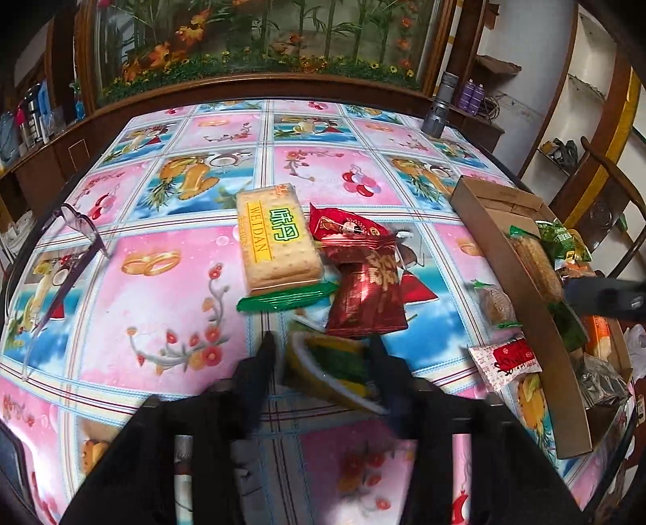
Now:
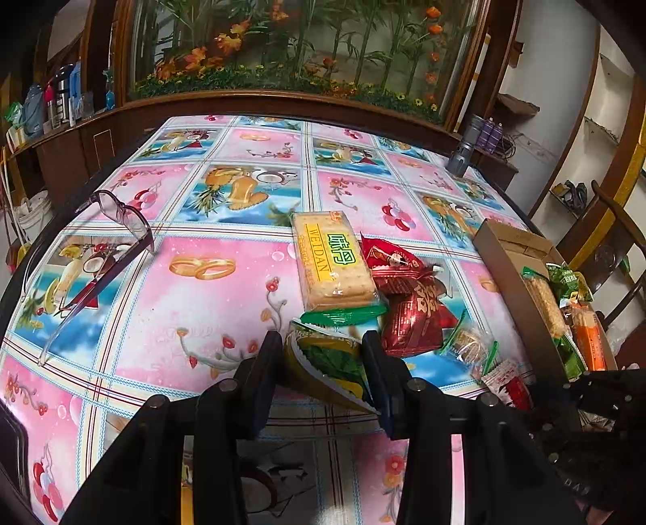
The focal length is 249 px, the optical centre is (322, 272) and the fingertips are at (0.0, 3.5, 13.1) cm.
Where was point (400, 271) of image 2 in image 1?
[355, 240]
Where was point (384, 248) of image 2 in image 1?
[336, 217]
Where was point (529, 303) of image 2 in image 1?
[516, 265]
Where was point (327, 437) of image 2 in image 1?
[271, 434]
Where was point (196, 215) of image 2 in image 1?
[148, 212]
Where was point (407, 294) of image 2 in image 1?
[357, 263]
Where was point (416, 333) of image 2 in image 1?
[370, 309]
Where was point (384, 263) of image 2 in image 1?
[337, 234]
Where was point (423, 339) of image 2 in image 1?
[380, 316]
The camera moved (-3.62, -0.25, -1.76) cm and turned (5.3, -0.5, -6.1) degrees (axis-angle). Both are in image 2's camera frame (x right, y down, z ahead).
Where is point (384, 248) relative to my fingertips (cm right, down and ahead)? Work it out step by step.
Same point in image 1: (336, 217)
Lens distortion: small
Corrected for the turn = (336, 217) rotated by (-5.3, 0.5, 6.1) degrees = (342, 243)
Disparity in x = 342 − 384 = -42 px
Pixels from centre = 342 − 322 = 20 px
Depth = (focal length × move right − pixels from centre × move ahead) ÷ disparity = (249 × (-3.62) − 20 × (-1.76)) ÷ (-42) = (-901.38 − (-35.2)) ÷ (-42) = -866.18 ÷ (-42) = 20.6 cm
Right of the camera ≈ 5.3 cm
Down from the camera ≈ -2.0 cm
Offset = (right, down, depth) − fingertips = (5.3, -2.0, 20.6) − (0.0, 3.5, 13.1) = (5.3, -5.5, 7.5) cm
Would the fingertips close on that exact spot? no
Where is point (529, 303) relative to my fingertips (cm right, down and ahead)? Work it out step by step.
Same point in image 1: (516, 265)
Lens distortion: too large to triangulate
Depth ≈ 17.8 cm
Right of the camera ≈ 20.1 cm
Down from the camera ≈ 3.0 cm
Offset = (right, down, depth) − fingertips = (20.1, 3.0, 17.8) − (0.0, 3.5, 13.1) = (20.1, -0.5, 4.7) cm
Would the fingertips close on that exact spot? no
